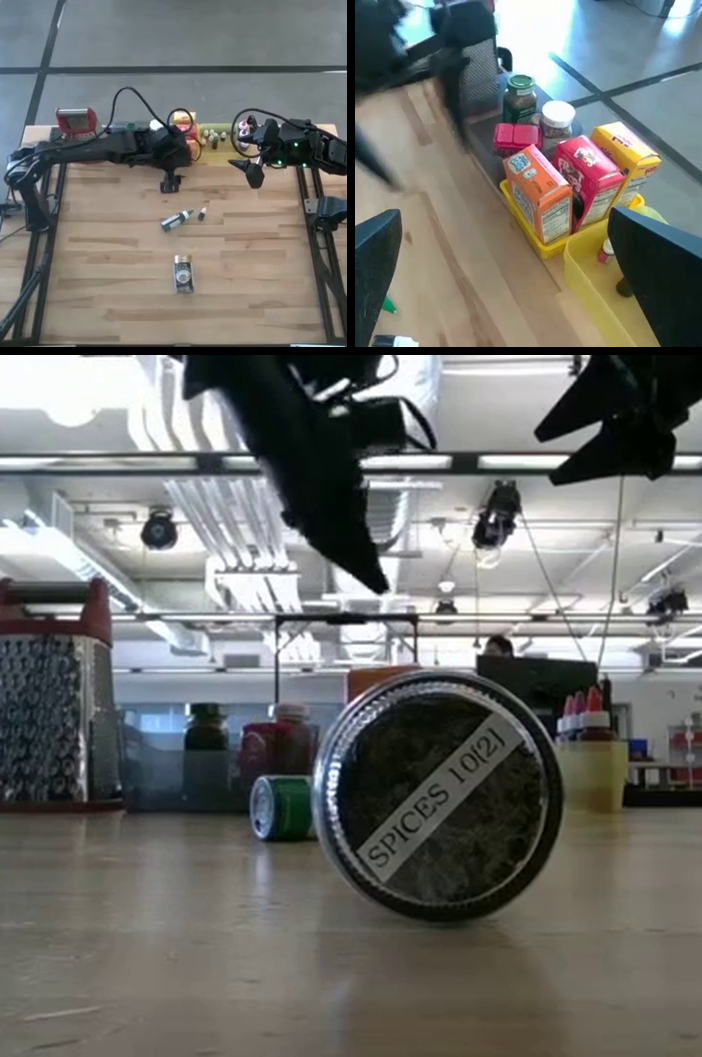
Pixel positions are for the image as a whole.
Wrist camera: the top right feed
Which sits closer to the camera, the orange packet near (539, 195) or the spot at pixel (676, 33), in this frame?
The nearer one is the orange packet near (539, 195).
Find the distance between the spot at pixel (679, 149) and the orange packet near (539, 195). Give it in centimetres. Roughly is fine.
About 176cm.
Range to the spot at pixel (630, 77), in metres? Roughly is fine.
Around 2.34m.
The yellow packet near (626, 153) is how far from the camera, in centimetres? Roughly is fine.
I'd say 36cm.
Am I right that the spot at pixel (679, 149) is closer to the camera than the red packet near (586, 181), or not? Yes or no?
No
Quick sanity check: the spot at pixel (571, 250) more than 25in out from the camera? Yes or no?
No
